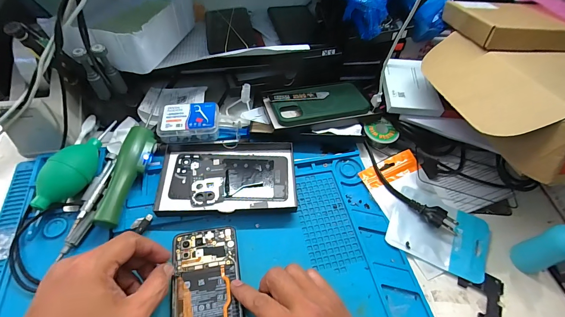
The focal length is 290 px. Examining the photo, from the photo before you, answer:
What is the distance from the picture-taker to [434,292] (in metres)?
0.342

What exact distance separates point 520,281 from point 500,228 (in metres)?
0.066

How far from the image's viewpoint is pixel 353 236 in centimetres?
37.2

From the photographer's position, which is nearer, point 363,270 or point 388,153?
point 363,270

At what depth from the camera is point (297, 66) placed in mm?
474

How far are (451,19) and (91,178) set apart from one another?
0.541 meters

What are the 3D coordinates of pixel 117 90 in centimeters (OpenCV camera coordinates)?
(-23.1, -9.5, 40.7)

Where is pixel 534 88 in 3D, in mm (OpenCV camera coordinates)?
(260, -72, 300)

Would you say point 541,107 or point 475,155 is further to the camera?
point 475,155

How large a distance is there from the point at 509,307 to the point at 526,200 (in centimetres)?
16.2

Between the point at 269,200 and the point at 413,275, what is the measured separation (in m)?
0.195

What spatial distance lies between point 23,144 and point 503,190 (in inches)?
26.73

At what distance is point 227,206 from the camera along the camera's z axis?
365mm

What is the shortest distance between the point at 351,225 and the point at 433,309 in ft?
0.416

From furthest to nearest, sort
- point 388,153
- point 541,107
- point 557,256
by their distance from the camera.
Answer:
point 388,153
point 557,256
point 541,107

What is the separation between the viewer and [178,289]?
12.56 inches

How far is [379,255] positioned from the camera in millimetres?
359

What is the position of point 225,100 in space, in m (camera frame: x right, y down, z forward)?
(-0.098, -0.101, 0.504)

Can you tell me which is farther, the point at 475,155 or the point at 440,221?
the point at 475,155

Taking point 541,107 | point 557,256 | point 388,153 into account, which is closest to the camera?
point 541,107

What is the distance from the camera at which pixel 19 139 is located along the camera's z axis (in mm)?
389

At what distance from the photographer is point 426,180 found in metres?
0.412

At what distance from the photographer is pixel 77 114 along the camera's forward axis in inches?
16.64
